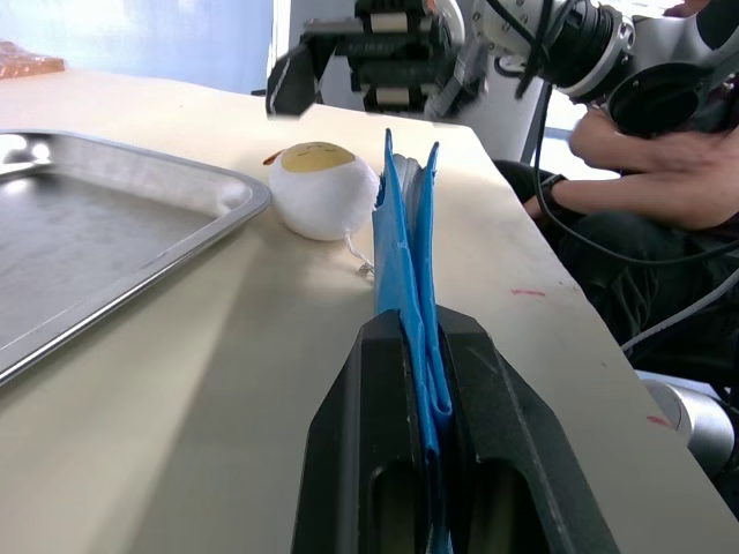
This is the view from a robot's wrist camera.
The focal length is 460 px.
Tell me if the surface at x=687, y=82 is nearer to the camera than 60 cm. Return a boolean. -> true
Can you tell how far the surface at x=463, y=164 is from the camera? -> 57 cm
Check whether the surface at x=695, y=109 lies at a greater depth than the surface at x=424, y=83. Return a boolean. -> true
